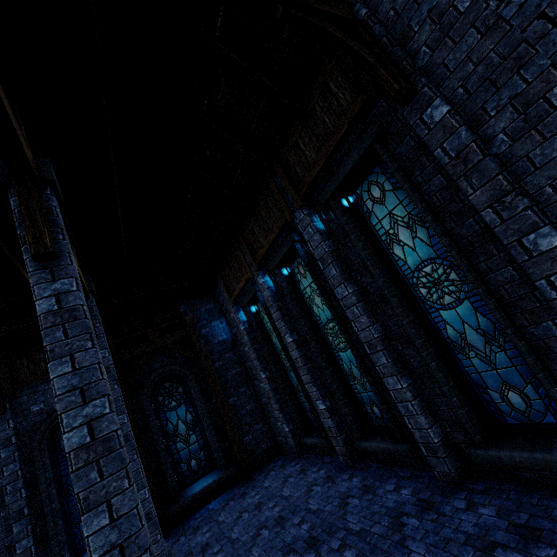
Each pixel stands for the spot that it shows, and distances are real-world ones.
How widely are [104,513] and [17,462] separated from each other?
8.23 meters

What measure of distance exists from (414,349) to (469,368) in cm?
82

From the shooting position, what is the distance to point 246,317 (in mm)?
10828

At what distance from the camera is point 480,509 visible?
13.0ft

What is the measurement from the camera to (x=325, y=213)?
19.4ft

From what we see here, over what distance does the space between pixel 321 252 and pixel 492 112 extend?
135 inches

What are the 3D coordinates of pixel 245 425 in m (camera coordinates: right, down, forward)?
(-1.27, 5.69, 10.80)

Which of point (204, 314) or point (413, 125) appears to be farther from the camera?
point (204, 314)

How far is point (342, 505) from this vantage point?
564 centimetres

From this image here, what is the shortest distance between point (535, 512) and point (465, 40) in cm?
576

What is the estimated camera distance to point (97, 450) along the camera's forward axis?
3.04 meters

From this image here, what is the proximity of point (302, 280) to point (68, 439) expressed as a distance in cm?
569

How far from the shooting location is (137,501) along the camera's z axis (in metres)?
3.05

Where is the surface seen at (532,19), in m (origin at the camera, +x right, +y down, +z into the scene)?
(2.44, -2.49, 2.67)

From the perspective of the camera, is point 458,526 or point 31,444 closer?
point 458,526

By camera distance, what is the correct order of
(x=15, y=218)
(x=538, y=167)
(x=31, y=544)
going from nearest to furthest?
(x=538, y=167)
(x=15, y=218)
(x=31, y=544)

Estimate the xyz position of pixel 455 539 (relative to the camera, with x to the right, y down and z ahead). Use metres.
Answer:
(2.35, 3.46, 3.70)

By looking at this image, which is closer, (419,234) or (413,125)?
(413,125)

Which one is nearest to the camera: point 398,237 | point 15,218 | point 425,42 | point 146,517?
point 425,42

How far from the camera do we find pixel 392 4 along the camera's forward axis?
3646 mm

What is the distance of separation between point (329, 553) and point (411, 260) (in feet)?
16.5

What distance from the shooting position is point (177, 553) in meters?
7.02

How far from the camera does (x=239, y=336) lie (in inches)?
449
